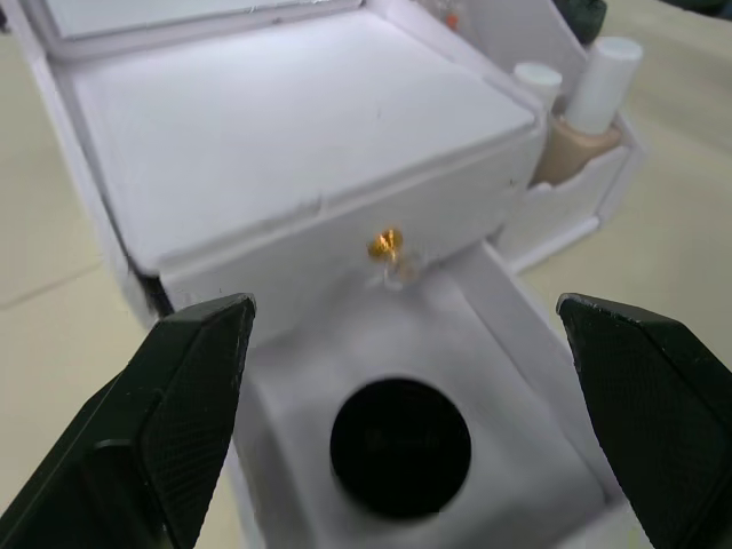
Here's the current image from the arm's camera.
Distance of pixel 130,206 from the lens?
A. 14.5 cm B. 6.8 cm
A
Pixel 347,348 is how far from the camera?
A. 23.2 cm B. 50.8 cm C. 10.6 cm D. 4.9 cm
A
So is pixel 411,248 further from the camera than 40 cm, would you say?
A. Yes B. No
B
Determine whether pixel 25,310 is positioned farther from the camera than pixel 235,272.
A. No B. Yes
B
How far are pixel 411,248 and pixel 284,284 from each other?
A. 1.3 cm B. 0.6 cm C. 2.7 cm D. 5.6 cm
D
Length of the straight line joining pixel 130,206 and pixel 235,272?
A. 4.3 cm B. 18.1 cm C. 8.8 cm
A
